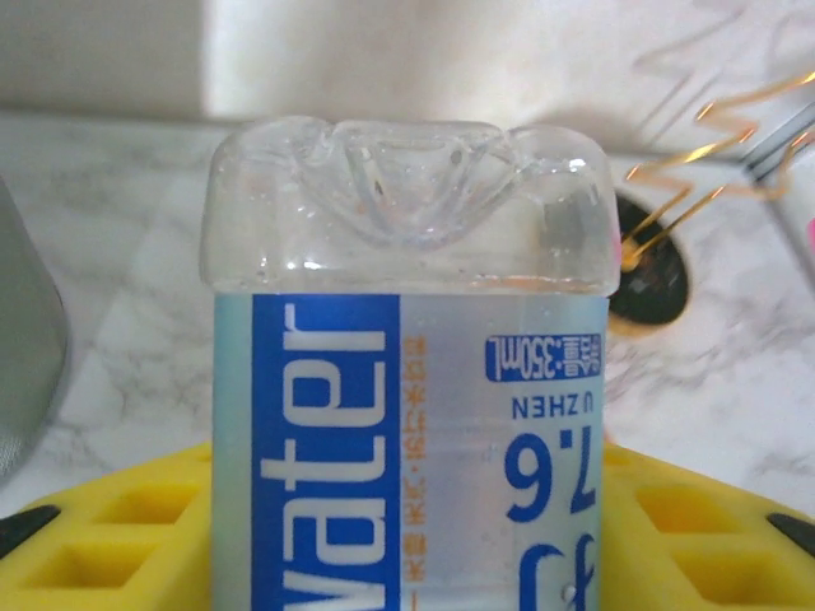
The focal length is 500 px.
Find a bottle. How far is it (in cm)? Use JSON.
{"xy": [411, 276], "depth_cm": 7.0}
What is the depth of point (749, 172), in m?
0.626
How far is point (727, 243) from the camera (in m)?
0.548
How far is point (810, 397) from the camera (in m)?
0.483
